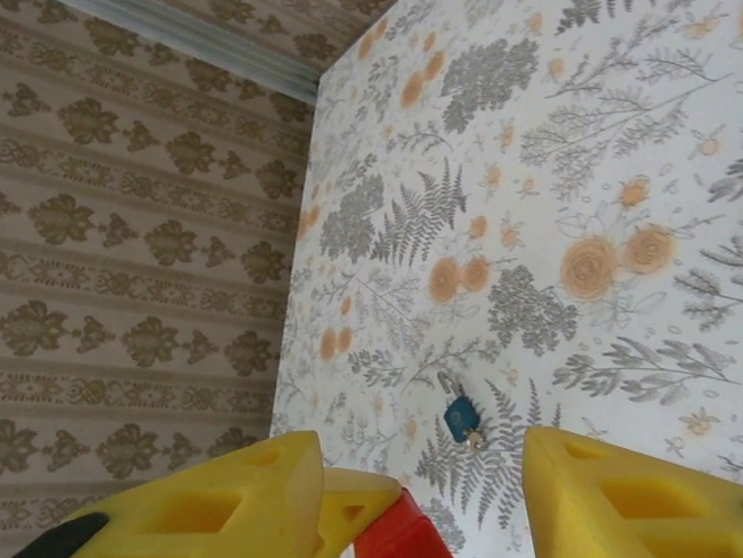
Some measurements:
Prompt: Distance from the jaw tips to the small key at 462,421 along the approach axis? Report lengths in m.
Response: 0.220 m.

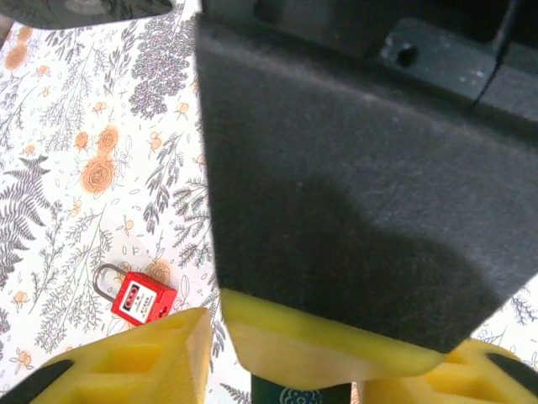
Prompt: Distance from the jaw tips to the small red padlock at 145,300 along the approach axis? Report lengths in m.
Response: 0.146 m.

